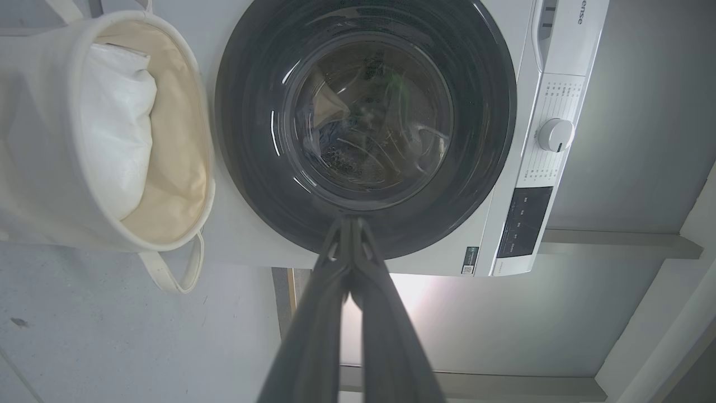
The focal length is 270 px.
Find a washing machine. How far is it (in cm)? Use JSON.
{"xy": [396, 107], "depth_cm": 52.4}
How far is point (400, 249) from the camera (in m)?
0.521
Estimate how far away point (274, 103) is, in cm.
47.3
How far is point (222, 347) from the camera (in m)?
1.005
